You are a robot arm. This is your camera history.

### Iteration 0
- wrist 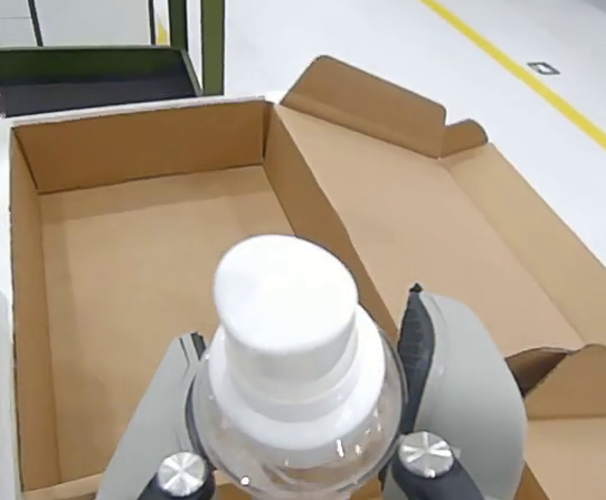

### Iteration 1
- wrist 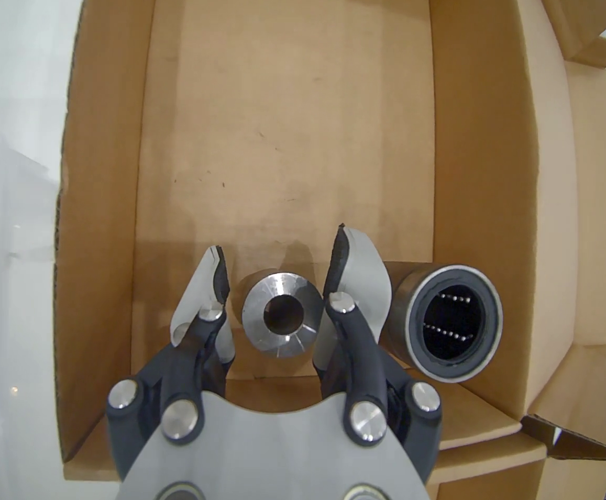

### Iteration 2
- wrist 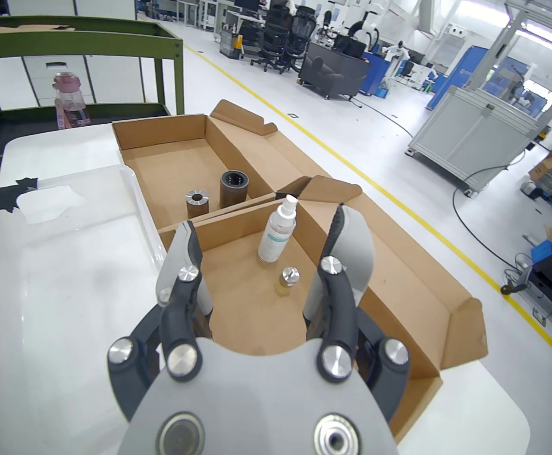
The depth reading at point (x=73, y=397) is 0.20 meters.
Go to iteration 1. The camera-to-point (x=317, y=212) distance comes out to 0.17 meters.
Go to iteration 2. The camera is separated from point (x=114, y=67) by 1.50 meters.
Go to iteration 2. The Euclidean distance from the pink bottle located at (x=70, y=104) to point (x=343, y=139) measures 2.34 meters.
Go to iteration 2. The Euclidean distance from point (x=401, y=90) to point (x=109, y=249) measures 7.43 meters.
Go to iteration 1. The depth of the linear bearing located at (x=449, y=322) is 0.12 meters.
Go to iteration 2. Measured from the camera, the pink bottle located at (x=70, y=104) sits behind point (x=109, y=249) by 0.36 meters.
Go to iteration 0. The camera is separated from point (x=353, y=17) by 2.59 meters.
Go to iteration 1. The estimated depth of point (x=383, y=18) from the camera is 0.18 meters.
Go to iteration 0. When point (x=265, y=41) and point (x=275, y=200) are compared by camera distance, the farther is point (x=265, y=41).
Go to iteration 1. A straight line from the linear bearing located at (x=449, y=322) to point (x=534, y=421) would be 0.08 meters long.
